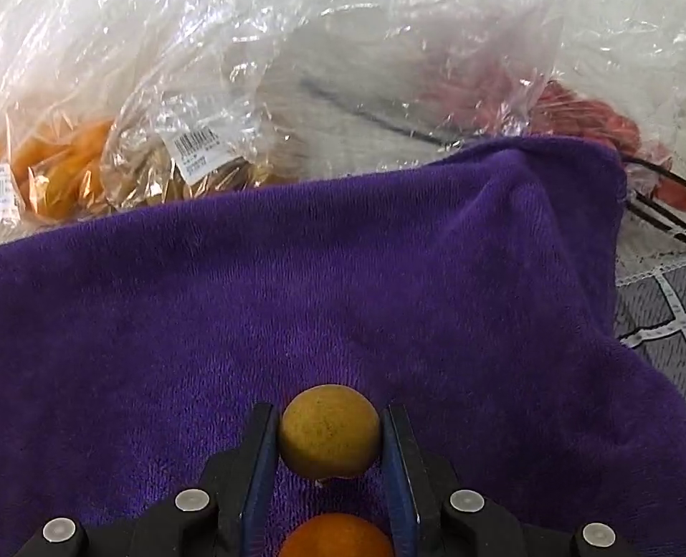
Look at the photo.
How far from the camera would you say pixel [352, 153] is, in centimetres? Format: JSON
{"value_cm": 20.5}
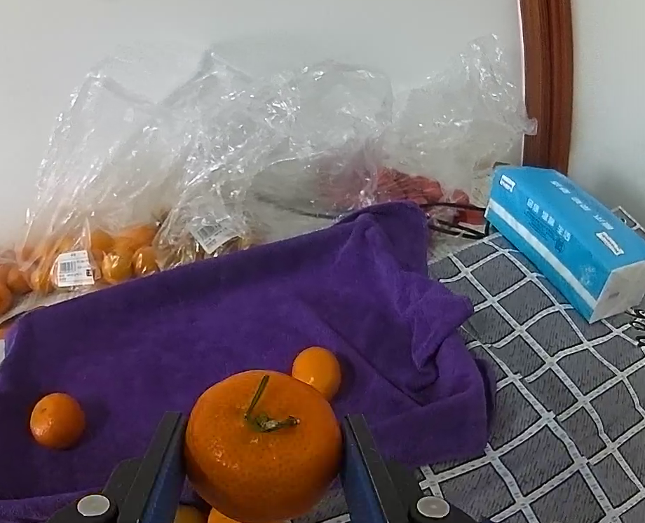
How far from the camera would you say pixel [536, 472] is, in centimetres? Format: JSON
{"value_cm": 20.1}
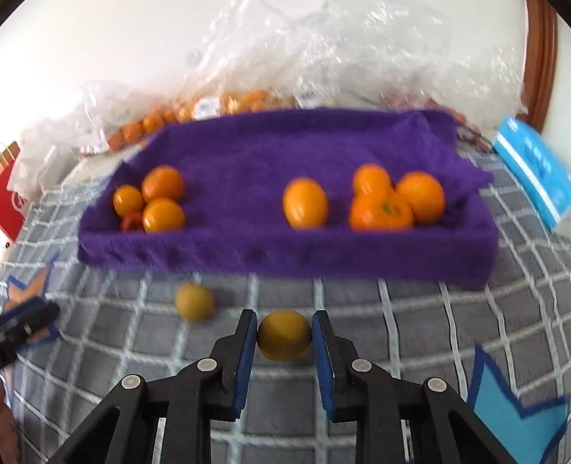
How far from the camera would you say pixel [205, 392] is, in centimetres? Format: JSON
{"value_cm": 6.3}
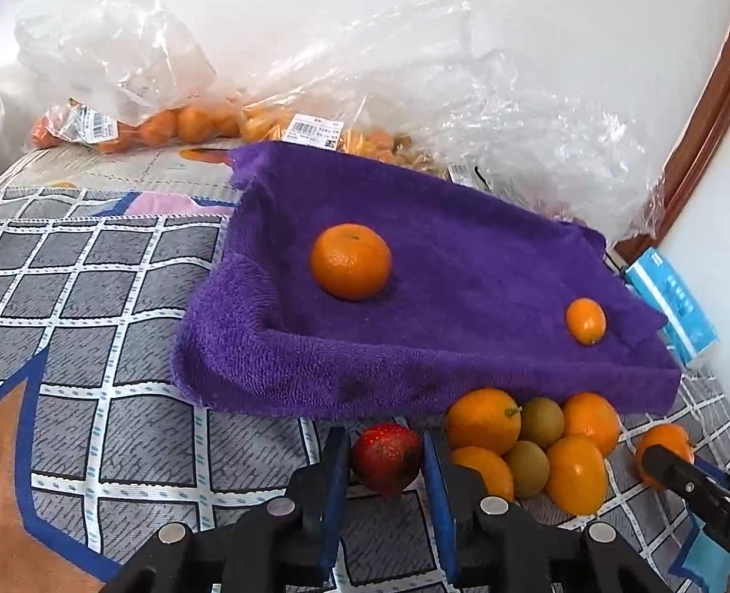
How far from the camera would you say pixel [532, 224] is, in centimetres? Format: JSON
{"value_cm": 33.5}
